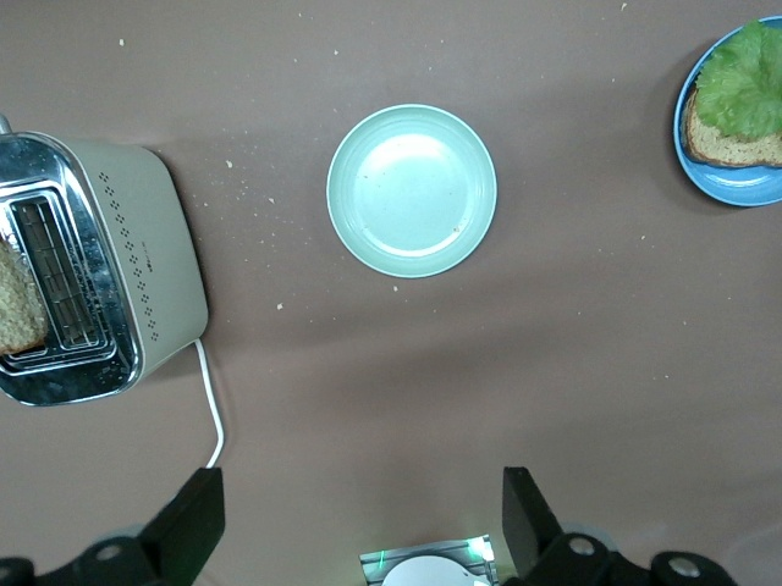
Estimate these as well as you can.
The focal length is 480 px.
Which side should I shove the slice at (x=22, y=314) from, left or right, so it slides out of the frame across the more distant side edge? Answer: left
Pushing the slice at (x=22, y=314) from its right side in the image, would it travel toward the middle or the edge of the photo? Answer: the edge
